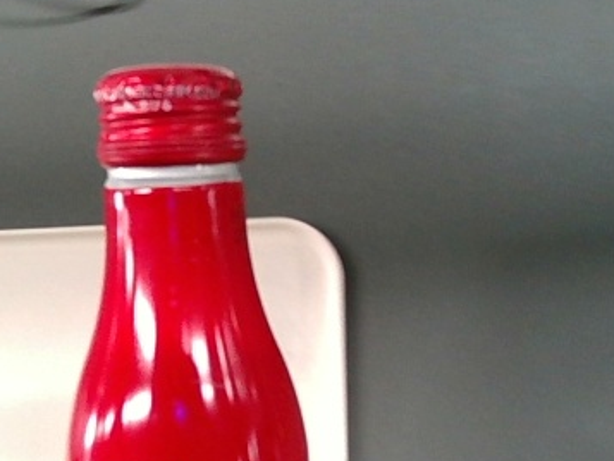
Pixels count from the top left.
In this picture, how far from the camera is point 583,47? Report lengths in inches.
15.1 in.
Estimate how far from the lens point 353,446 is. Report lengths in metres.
0.366 m.
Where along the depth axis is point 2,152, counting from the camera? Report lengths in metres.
0.392 m.
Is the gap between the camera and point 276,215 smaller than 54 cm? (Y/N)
Y.
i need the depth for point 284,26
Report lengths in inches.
15.4 in.
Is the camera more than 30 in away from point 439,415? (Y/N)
N.
